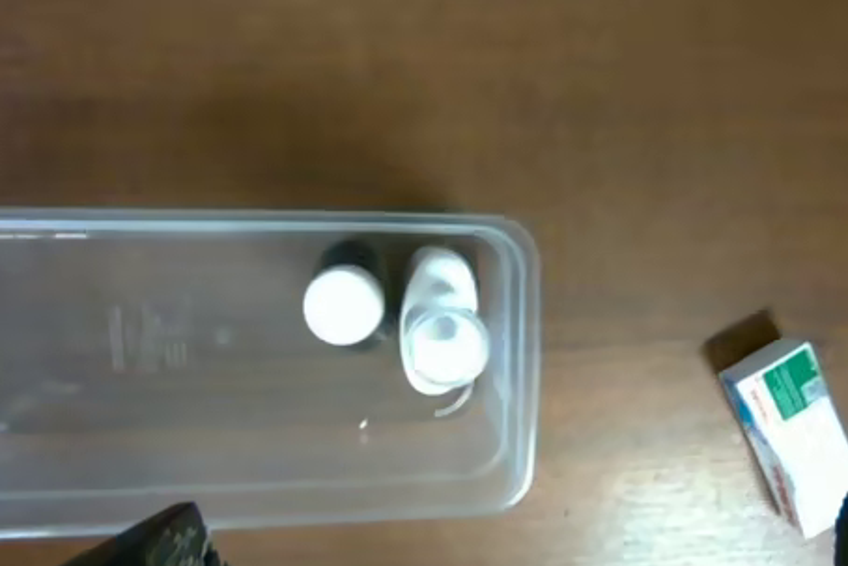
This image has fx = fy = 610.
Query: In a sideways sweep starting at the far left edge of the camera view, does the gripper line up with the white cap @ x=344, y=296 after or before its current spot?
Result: before
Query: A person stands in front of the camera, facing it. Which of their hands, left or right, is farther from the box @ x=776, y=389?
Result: right
